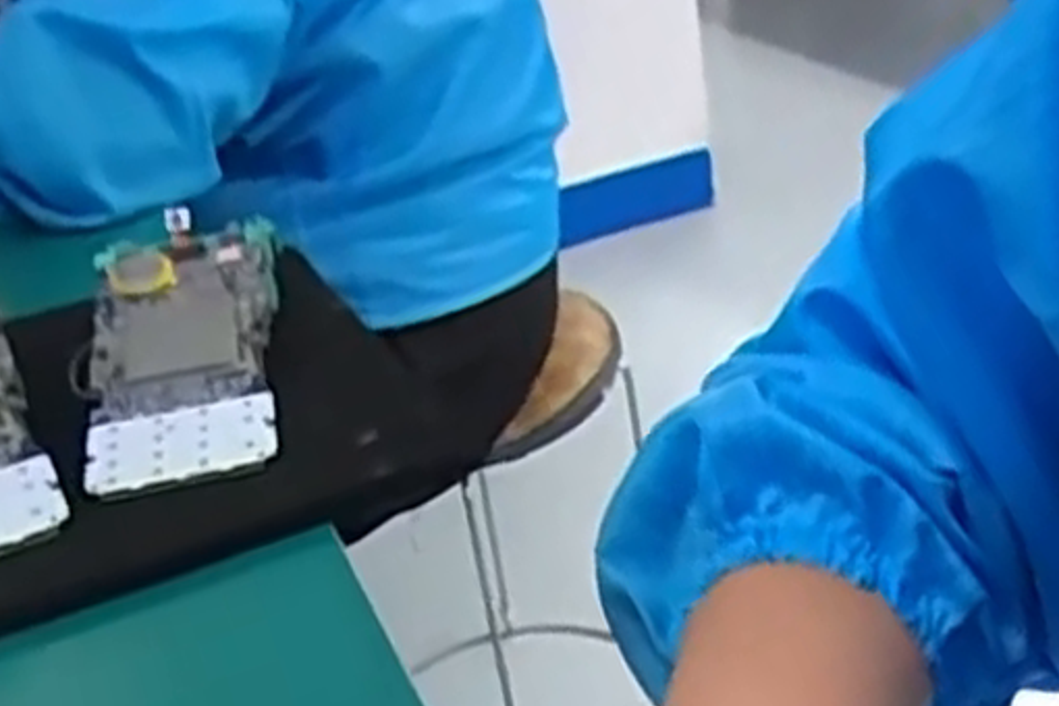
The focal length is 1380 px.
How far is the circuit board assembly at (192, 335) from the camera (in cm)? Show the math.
Edges: (182, 207), (180, 483)
Real size: about 10.5 cm
Apparent size = sqrt((182 - 180)^2 + (483 - 207)^2) = 276 px
Depth = focal length * real size / apparent size = 1380 * 10.5 / 276 = 52.5 cm
